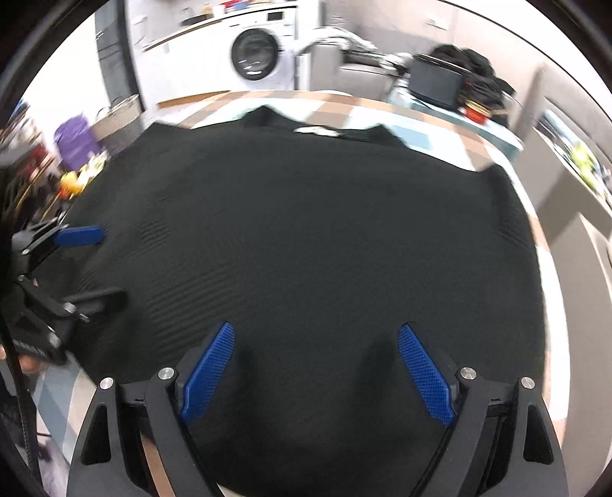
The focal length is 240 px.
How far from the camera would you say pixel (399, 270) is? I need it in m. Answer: roughly 0.150m
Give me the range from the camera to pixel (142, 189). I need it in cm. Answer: roughly 22.1cm
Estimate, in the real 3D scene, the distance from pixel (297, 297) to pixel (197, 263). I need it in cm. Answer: roughly 7.9cm
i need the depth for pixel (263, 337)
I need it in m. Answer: roughly 0.128m
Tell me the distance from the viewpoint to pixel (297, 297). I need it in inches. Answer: roughly 5.6in
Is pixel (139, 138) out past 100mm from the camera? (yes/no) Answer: yes
